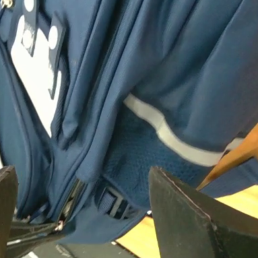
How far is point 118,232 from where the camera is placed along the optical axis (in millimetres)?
276

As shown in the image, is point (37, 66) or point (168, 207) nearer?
point (168, 207)

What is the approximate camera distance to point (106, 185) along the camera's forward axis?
0.241 m

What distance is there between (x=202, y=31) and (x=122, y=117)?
7.6 centimetres

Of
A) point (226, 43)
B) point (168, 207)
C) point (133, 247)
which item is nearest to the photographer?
point (168, 207)

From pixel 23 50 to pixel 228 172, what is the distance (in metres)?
0.214

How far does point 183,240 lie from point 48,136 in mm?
178

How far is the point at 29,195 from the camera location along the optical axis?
0.264 meters

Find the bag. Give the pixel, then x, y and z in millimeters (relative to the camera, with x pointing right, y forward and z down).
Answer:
(177, 58), at (26, 168, -39)

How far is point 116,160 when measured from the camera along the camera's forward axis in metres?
0.223

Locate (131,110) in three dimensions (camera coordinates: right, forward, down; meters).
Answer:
(0.001, 0.200, -0.012)

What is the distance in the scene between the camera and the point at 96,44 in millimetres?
171

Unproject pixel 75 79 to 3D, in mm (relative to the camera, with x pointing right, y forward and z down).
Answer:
(-35, 186, -32)

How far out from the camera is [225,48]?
14.9 cm

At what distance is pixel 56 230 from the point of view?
0.273 meters

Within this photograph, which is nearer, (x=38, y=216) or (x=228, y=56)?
(x=228, y=56)

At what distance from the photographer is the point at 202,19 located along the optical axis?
15.2cm

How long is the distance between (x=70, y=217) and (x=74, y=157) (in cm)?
7.4
